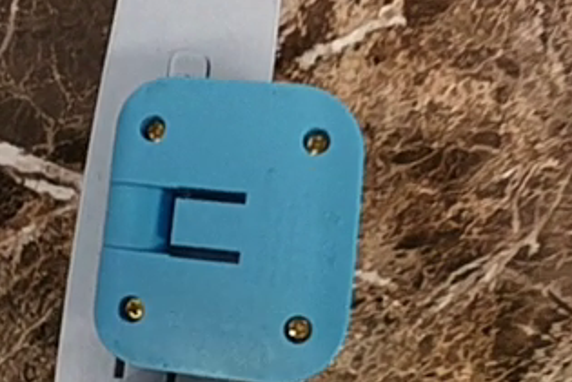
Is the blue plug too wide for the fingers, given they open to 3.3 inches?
Nope

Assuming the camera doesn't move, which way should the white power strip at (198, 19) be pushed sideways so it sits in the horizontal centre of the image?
Right

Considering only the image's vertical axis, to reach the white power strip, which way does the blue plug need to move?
Up

